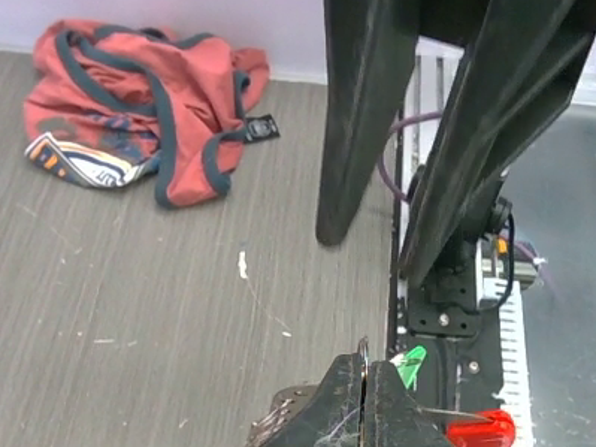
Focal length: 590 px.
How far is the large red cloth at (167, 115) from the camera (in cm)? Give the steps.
Real span ≈ 23.0 cm
Opposite edges: (39, 82), (246, 136)
Span in the image = √((246 − 39)² + (136 − 82)²) = 214 px
Depth = focal length × real span / span in the image = 590 × 23.0 / 214 = 63.4 cm
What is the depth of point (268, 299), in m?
0.581
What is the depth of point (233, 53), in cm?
75.2
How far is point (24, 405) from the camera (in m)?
0.510
